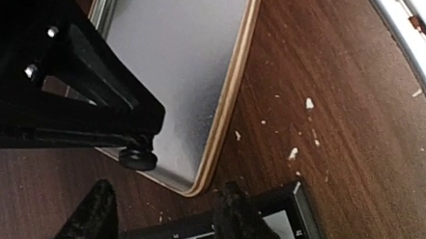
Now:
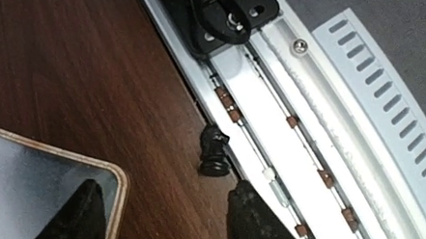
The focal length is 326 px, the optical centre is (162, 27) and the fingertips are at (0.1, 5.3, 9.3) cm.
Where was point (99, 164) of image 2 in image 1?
out of view
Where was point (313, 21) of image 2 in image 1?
out of view
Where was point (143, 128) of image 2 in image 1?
out of view
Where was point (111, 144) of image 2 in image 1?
out of view
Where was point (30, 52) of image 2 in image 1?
out of view
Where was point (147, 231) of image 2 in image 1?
[277, 25]
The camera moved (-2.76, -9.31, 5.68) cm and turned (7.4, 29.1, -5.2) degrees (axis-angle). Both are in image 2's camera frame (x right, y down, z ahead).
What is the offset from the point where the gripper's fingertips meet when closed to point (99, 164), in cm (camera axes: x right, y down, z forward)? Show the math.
Same point in image 1: out of view, so can't triangulate
Depth ≈ 18.2 cm
Right of the camera ≈ -3.8 cm
Down from the camera ≈ 8.2 cm
From the fingertips = (right, down, depth) - fingertips = (-3.8, 8.2, 18.2) - (0.1, 5.3, 9.3) = (-3.9, 2.9, 8.9) cm
Is that point where the fingertips would close? no
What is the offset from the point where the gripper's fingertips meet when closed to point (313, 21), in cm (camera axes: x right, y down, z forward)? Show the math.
Same point in image 1: out of view, so can't triangulate
Depth ≈ 21.0 cm
Right of the camera ≈ 10.5 cm
Down from the camera ≈ -0.4 cm
From the fingertips = (right, down, depth) - fingertips = (10.5, -0.4, 21.0) - (0.1, 5.3, 9.3) = (10.4, -5.7, 11.7) cm
Is that point where the fingertips would close? no
